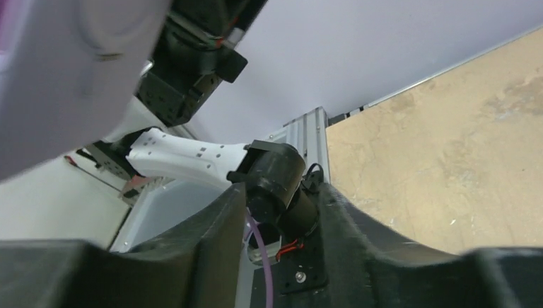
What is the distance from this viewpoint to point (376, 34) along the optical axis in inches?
21.70

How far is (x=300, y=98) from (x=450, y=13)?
1.029ft

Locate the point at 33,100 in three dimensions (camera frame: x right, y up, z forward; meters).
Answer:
(-0.060, 0.014, 0.079)

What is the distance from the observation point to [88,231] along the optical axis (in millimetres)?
2478

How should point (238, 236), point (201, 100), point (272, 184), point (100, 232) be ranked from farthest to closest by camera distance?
1. point (100, 232)
2. point (272, 184)
3. point (201, 100)
4. point (238, 236)

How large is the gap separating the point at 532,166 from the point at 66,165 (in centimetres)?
294.3

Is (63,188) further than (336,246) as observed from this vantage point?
Yes

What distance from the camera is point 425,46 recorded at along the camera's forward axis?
55.3 cm

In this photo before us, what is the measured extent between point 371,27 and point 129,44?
53.5 cm

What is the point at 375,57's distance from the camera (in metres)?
0.580

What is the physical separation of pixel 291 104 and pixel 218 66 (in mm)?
419

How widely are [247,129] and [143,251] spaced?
25.95 inches

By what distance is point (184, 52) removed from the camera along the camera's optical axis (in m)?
0.242

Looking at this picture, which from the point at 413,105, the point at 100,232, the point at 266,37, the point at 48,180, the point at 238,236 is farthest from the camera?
the point at 100,232

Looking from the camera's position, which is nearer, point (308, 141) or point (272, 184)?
point (272, 184)

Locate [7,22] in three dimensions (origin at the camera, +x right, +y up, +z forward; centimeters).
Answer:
(-5.7, 2.8, 6.8)

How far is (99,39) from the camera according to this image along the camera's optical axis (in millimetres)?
87

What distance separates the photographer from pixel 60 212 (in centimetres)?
236.0

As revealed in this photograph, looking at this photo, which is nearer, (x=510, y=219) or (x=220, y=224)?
(x=220, y=224)

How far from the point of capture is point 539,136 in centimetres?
34.0

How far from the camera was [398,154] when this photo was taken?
45.0cm

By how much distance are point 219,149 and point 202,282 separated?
35.1cm

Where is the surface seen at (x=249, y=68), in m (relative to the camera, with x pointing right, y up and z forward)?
(-0.045, 0.174, 0.625)
